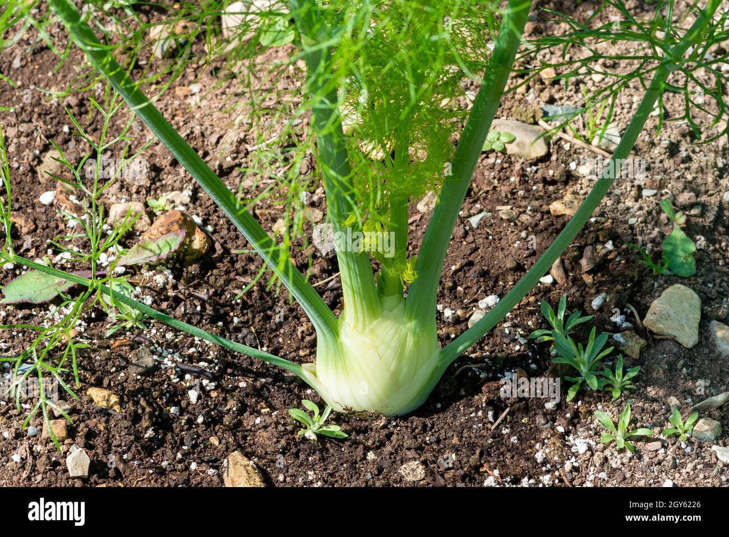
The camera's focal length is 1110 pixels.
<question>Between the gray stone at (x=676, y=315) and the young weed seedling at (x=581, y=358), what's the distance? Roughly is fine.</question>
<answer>~80mm</answer>
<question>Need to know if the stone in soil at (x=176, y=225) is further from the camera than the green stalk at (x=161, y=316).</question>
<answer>Yes</answer>
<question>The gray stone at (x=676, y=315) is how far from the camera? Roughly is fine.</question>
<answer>~754mm</answer>
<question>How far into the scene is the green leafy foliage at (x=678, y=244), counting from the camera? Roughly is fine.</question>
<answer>~793mm</answer>
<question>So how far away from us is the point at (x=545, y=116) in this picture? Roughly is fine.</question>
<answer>~898mm</answer>
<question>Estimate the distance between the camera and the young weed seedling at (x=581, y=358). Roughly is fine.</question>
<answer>~725mm</answer>
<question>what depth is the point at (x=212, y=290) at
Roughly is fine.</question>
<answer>~795mm</answer>
